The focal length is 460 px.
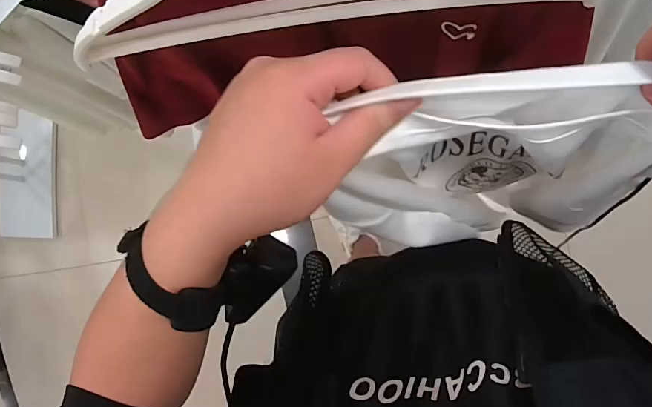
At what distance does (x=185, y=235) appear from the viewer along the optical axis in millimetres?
230

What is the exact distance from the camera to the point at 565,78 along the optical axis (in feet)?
0.659

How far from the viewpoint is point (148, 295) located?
0.814 ft

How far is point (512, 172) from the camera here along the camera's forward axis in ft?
1.277

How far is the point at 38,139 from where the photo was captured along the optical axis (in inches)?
60.28

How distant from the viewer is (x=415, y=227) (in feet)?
1.293
